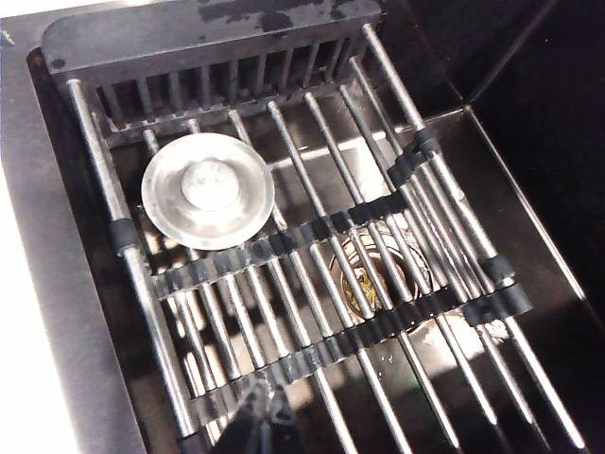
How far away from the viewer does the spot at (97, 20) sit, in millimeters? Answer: 248 millimeters
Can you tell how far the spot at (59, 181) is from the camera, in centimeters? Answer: 21.3 centimeters
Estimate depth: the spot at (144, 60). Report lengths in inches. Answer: 9.8 inches
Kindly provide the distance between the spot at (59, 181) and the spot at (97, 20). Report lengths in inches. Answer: 4.0 inches
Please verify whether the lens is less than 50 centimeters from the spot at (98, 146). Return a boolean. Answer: True
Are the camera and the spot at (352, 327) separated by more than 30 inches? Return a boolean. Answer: False
